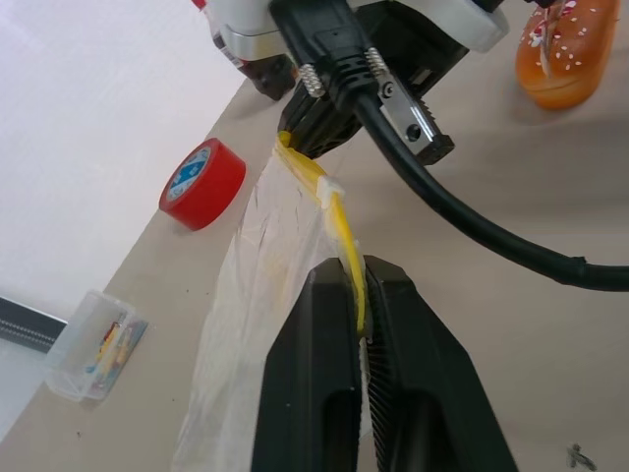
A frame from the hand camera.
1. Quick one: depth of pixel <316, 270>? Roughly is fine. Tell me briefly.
The range from the camera to pixel <316, 270> is 83 mm.
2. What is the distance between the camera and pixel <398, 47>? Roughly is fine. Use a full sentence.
From the viewpoint of this photo, pixel <398, 47> is 143 mm away.
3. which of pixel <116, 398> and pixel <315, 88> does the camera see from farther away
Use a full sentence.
In terms of distance to the camera, between pixel <116, 398> and pixel <315, 88> the larger belongs to pixel <116, 398>.
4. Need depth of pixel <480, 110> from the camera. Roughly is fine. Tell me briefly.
The distance between the lens and pixel <480, 110> is 257 mm.
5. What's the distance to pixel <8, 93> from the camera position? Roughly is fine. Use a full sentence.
The estimated depth of pixel <8, 93> from the camera is 626 mm.
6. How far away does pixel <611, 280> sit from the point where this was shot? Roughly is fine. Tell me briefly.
The camera is separated from pixel <611, 280> by 73 mm.
